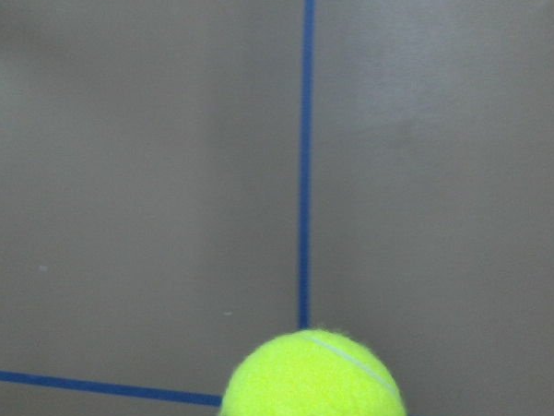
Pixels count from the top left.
Q1. Please report the distance between the lens and the surface at column 36, row 204. Use a full sentence.
A1. The camera is separated from the surface at column 36, row 204 by 18.1 in.

Q2. Please report the distance between the lens and the surface at column 479, row 51. Use a full sentence.
A2. The camera is separated from the surface at column 479, row 51 by 15.0 in.

Q3. Please report the distance between the lens and the surface at column 76, row 128. Use a full sentence.
A3. The camera is separated from the surface at column 76, row 128 by 18.0 in.

Q4. Please report the distance between the lens and the surface at column 5, row 130. Use a full sentence.
A4. The camera is separated from the surface at column 5, row 130 by 18.7 in.

Q5. Please report the distance between the lens and the surface at column 397, row 233. Use a full sentence.
A5. The camera is separated from the surface at column 397, row 233 by 15.0 in.

Q6. Please report the distance between the lens and the surface at column 439, row 86. Use a full sentence.
A6. The camera is separated from the surface at column 439, row 86 by 15.1 in.

Q7. Please tell me the depth of the surface at column 173, row 197 as seen from the camera. Use a full sentence.
A7. The camera is separated from the surface at column 173, row 197 by 16.9 in.

